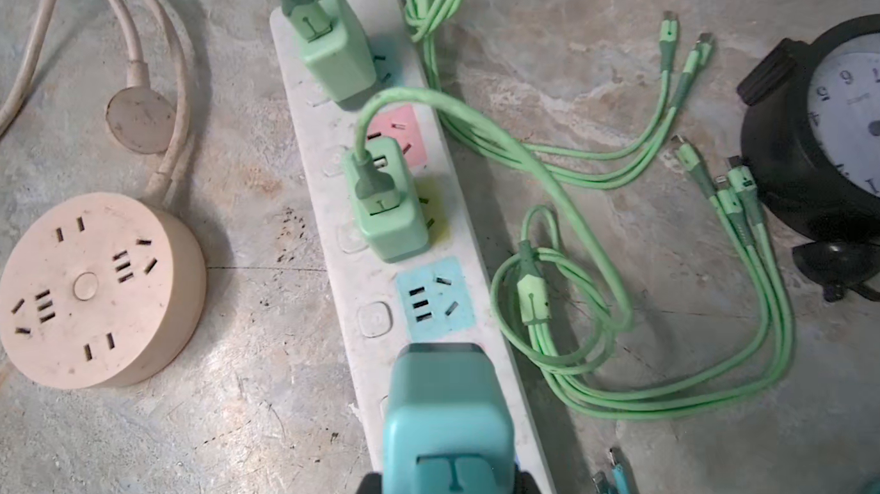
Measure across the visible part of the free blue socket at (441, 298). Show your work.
Actual span ≈ 3.3 cm
Endpoints: (404, 309), (468, 291)
Span in pixels = √((468 - 404)² + (309 - 291)²) = 66 px
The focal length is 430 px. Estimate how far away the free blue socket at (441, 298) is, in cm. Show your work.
Distance = focal length × actual span / span in pixels = 430 × 3.3 / 66 = 21.5 cm
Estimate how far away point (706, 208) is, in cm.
24.5
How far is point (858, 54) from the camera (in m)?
0.22
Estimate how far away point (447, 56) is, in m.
0.28
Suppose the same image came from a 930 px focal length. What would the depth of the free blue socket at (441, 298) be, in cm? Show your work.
Distance = focal length × actual span / span in pixels = 930 × 3.3 / 66 = 46.5 cm
